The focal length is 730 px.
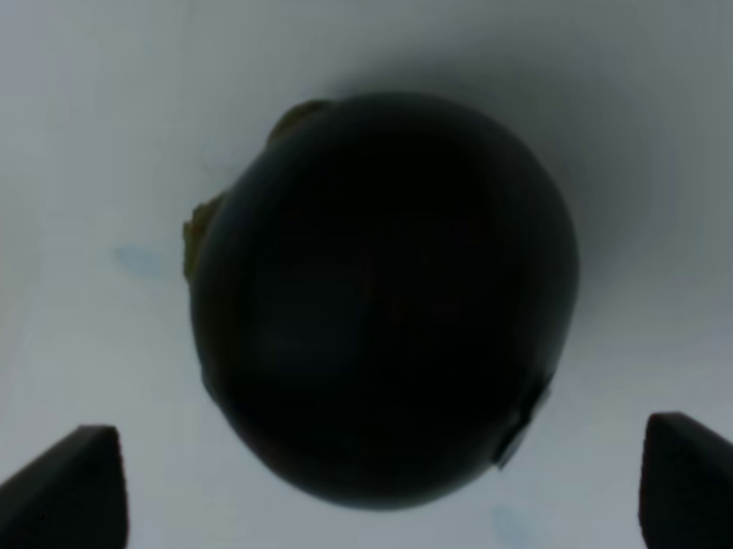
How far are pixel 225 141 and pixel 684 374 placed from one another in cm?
10.7

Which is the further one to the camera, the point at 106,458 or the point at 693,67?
the point at 693,67

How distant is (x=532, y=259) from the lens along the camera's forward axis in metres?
0.110

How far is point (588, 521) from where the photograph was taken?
6.80 inches

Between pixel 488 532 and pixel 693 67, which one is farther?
pixel 488 532

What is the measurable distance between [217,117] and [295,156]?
0.126ft

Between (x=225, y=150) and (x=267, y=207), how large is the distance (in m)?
0.041

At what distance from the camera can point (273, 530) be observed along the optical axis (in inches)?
6.99

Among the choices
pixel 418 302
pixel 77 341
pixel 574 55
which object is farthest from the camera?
pixel 77 341

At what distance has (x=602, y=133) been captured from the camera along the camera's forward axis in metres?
0.141

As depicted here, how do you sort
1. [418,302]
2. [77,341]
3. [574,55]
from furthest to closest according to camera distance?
[77,341]
[574,55]
[418,302]

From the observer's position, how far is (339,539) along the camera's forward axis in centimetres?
17.8

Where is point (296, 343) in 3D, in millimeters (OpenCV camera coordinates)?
(-10, 10, 103)

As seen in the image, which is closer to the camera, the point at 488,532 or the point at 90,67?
the point at 90,67

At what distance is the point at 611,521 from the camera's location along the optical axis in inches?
6.79

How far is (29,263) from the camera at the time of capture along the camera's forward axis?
0.156m

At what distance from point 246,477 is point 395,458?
2.99 inches

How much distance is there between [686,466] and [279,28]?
3.95 inches

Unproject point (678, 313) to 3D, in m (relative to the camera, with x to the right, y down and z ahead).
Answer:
(0.064, 0.008, 0.154)

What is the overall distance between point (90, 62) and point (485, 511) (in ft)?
0.424

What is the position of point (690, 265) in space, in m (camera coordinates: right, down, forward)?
(0.065, -0.002, 0.150)

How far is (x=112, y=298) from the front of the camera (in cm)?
15.8

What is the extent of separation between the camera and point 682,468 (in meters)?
0.107
